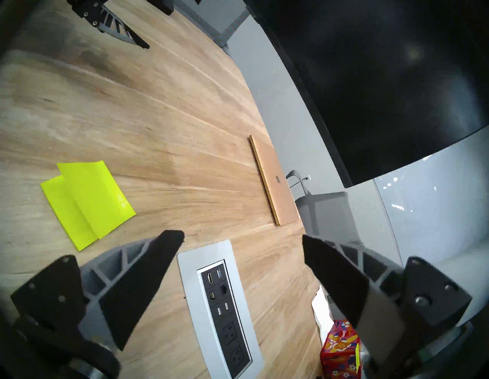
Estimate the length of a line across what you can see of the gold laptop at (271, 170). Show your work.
Actual span ≈ 30.2 cm
Edges: (263, 141), (288, 223)
Span in pixels = √((288 - 263)² + (223 - 141)²) = 86 px
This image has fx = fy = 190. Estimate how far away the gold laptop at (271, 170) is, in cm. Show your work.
Depth = focal length × actual span / span in pixels = 190 × 30.2 / 86 = 66.7 cm
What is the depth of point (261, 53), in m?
2.611
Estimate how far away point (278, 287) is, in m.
0.427
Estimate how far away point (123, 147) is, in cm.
23.9
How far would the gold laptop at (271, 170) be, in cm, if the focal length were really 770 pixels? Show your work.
Depth = focal length × actual span / span in pixels = 770 × 30.2 / 86 = 270.4 cm
